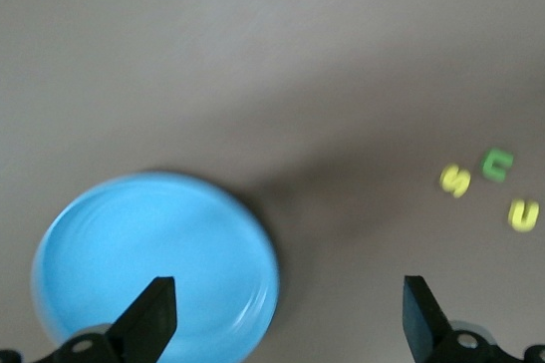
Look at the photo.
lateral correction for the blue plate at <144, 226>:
left
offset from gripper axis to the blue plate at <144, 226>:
left 13.5cm and down 2.7cm
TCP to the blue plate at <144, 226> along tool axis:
16.2cm
